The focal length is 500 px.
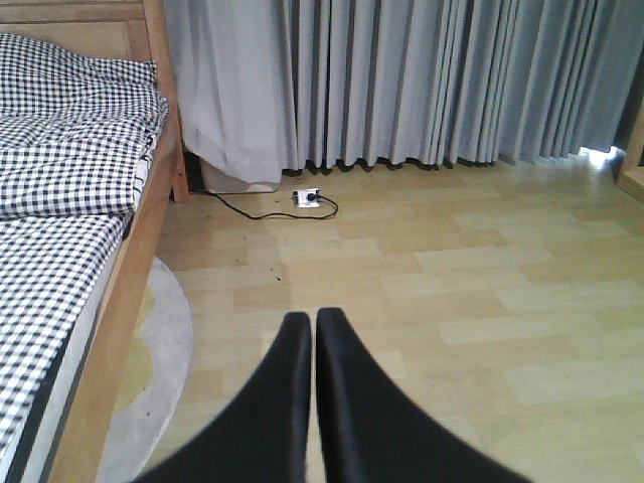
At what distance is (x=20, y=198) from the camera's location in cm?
102.9

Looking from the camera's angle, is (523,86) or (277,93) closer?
(277,93)

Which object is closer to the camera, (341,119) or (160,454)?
(160,454)

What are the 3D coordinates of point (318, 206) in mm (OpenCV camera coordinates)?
(28, -62, 2123)

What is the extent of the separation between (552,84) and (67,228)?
2.160 m

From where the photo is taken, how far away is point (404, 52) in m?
2.178

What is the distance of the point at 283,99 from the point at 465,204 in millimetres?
904

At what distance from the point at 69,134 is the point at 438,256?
4.067 feet

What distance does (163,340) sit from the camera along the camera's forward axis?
140.2 centimetres

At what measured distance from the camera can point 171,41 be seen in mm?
1921

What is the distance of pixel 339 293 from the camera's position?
1.613 m

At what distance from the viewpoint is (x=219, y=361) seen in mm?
1350

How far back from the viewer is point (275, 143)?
2.113 m

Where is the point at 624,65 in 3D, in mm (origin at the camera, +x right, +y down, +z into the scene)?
(1454, -725, 2340)

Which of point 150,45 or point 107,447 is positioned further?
point 150,45

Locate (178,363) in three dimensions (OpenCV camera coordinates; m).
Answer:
(-0.354, 0.379, 1.331)

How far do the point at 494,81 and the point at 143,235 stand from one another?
173.9 centimetres

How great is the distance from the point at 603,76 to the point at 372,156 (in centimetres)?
113.7

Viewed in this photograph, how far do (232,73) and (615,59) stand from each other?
5.751 feet

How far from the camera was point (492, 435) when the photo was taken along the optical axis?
1163 millimetres

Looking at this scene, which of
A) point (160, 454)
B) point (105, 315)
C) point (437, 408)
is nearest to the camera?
point (105, 315)

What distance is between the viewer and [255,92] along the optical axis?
2.022 meters

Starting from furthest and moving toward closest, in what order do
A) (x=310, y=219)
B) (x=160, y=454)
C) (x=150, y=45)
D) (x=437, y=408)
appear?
(x=310, y=219) > (x=150, y=45) > (x=437, y=408) > (x=160, y=454)
